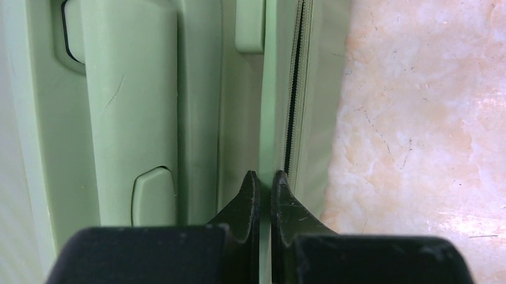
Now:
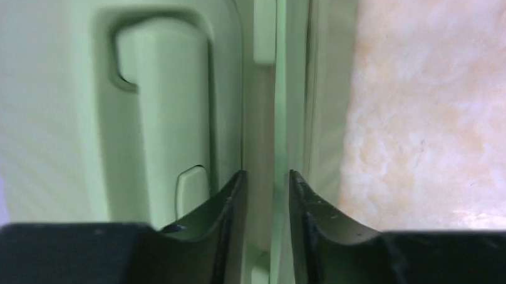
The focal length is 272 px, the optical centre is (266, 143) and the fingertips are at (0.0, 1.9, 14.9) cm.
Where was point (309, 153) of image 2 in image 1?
[297, 152]
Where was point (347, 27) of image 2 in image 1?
[341, 22]
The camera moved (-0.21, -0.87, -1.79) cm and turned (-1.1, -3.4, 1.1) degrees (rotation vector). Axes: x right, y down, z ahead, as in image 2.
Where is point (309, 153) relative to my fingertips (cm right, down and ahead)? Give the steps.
In image 1: (297, 152)
Lens distortion: small
With the camera's turn undone = (297, 152) rotated by (1.1, 3.4, -1.1) degrees = (314, 146)
Disparity in y = 146 - 153 = -7 px, too small to triangulate
Depth by eye ≈ 22.5 cm
Right of the camera = (x - centre x) × depth / focal length = (309 - 266) × 22.5 / 272 = 3.6 cm
Down from the camera = (y - centre y) × depth / focal length = (153 - 143) × 22.5 / 272 = 0.8 cm
From the fingertips = (right, down, depth) - fingertips = (3.6, 0.8, 22.5) - (0.0, 1.9, 14.9) = (3.6, -1.1, 7.6) cm
Between the fingers? no
